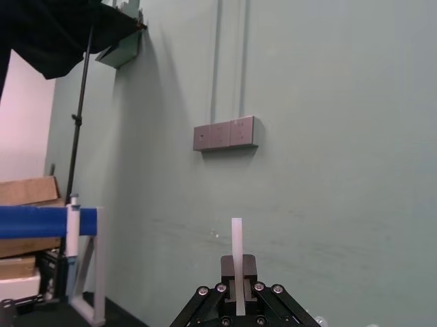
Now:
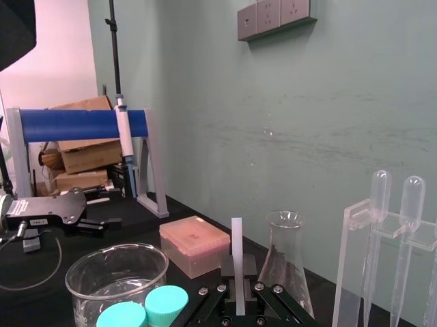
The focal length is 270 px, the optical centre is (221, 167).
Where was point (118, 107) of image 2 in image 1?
[71, 206]
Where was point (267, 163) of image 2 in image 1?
[212, 265]
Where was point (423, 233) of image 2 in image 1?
out of view
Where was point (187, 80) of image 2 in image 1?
[142, 175]
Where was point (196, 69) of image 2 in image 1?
[152, 166]
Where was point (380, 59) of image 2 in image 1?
[306, 185]
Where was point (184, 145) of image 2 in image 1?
[130, 237]
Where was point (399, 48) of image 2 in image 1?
[318, 179]
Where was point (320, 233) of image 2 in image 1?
out of view
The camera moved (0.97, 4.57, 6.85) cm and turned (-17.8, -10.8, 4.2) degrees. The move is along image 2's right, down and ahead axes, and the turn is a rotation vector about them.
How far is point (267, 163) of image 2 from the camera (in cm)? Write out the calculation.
In image 1: (212, 265)
Lens distortion: small
Without the rotation = (212, 265) rotated by (17.8, 10.8, -4.2) degrees = (267, 176)
Shift in y = 176 - 163 = 13 px
Pixels from centre = 176 - 167 = 9 px
Depth = (focal length * move down - pixels from centre * move ahead) / shift = (270 * 4.57 - 9 * 6.85) / 13 = (1233.9 - 61.65) / 13 = 1172.25 / 13 = 90.2 cm
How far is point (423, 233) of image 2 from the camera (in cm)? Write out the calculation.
In image 1: out of view, so can't triangulate
Depth by eye ≈ 19.3 cm
